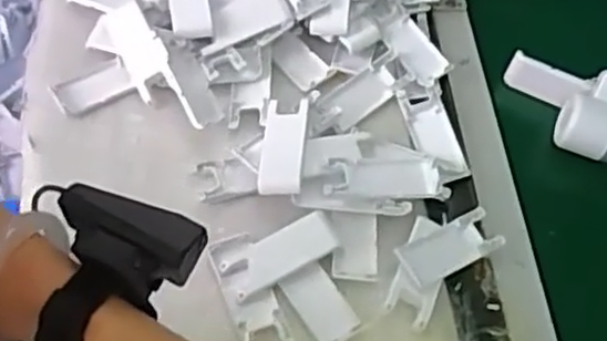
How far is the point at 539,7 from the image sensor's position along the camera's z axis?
87.6 cm

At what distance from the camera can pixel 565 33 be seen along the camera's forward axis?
2.807ft

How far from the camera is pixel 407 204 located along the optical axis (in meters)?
0.654

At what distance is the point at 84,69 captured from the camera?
0.706 metres

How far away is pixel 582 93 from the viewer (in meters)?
0.731

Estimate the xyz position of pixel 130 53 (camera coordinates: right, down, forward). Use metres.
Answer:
(-0.167, -0.112, 0.710)

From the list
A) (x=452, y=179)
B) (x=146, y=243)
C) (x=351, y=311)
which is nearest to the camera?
(x=146, y=243)

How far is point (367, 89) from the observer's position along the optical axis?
72.6 centimetres

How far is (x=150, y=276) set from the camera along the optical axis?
36.2 centimetres

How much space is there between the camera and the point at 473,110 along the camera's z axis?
753mm

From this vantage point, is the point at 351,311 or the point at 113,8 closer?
the point at 351,311

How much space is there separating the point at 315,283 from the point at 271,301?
3.9cm

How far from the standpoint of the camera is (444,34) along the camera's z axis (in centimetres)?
80.5

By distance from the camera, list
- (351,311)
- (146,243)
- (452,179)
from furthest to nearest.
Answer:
(452,179) > (351,311) > (146,243)

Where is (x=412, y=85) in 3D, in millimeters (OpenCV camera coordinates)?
(108, -84, 740)

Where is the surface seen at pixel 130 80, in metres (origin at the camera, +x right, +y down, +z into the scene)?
(-0.166, -0.087, 0.709)

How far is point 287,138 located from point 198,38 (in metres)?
0.133

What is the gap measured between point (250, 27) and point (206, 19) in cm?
4.4

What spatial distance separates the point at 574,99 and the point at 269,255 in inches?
13.27

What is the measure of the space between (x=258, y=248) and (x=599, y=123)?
0.343m

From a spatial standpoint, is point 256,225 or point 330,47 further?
point 330,47

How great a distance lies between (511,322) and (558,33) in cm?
37.3

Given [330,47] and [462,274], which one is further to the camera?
[330,47]
